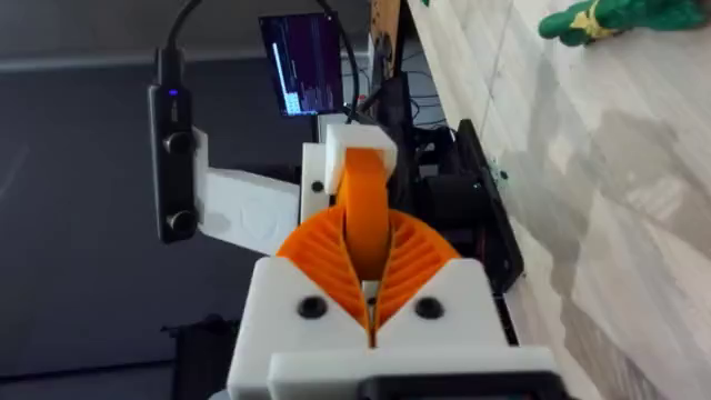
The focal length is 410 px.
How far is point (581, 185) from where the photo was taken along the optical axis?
279 millimetres

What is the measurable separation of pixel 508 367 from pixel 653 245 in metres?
0.165

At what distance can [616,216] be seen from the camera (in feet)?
0.815

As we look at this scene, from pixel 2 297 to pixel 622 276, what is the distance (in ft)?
6.683

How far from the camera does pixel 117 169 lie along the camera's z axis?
1.731m

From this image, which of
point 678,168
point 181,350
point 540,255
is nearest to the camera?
point 678,168

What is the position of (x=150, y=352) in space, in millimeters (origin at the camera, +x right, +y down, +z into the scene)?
(-768, 581, 1483)

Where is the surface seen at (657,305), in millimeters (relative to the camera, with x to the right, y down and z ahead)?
(162, 61, 221)

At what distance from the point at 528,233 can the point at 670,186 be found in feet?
0.534

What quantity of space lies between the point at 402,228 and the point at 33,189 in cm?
207.3

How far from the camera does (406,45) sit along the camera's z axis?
1.553 metres

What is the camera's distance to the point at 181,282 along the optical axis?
1.565 meters

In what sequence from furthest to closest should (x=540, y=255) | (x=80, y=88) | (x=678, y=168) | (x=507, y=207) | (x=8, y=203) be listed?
(x=80, y=88) > (x=8, y=203) > (x=507, y=207) > (x=540, y=255) > (x=678, y=168)

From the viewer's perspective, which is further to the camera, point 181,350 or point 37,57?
point 37,57

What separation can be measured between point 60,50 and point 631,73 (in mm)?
2367

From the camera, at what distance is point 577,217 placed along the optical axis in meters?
0.288

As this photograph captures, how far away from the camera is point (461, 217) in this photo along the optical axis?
1.381 feet

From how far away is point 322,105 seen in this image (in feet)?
7.337

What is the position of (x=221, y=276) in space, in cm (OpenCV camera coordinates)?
(-53.9, 31.9, 157.9)

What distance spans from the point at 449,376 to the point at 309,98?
7.213ft

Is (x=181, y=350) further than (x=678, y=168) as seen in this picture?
Yes

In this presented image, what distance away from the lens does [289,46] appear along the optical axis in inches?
80.51

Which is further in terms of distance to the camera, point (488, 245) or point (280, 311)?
point (488, 245)
